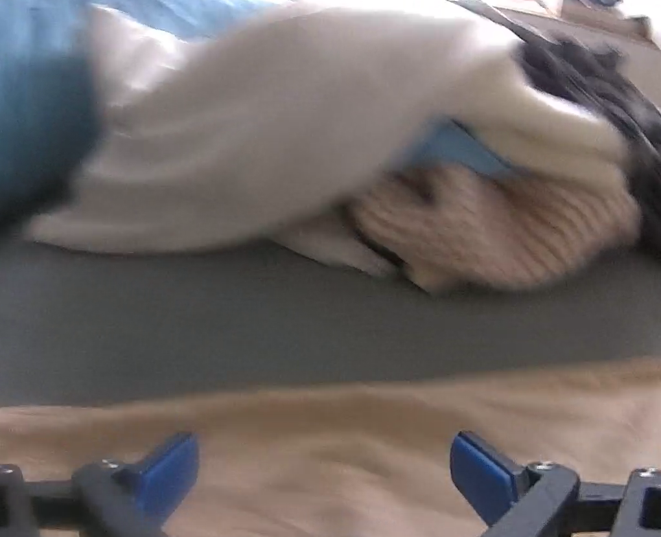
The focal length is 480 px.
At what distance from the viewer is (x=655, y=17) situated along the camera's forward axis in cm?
118.2

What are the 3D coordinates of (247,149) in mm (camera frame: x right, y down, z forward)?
(-53, -79, 310)

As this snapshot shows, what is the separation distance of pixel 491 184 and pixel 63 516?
1.081ft

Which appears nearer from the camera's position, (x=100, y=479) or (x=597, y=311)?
(x=100, y=479)

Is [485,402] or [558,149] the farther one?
[558,149]

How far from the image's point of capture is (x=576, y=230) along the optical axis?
1.029 ft

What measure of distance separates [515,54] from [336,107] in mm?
147

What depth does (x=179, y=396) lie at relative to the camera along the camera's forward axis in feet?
0.83

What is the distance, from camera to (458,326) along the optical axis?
298mm

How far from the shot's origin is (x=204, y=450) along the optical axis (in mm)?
212

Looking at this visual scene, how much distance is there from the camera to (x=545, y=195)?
0.34 metres

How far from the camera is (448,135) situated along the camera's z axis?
0.32 metres

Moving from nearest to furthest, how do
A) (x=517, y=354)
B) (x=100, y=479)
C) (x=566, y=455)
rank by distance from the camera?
(x=100, y=479) → (x=566, y=455) → (x=517, y=354)

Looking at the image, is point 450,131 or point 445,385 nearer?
point 445,385

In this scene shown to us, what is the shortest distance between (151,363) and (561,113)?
0.32 meters

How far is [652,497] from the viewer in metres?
0.07

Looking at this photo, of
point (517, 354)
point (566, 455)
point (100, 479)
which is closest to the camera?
point (100, 479)

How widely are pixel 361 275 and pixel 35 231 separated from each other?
0.28m

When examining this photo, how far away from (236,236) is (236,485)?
0.615ft

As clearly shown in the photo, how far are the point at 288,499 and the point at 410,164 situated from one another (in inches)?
8.84

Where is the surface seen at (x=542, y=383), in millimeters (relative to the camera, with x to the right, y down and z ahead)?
(119, 61, 248)

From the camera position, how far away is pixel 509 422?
22.3 cm

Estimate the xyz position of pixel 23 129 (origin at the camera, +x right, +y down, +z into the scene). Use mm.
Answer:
(-276, -136, 368)
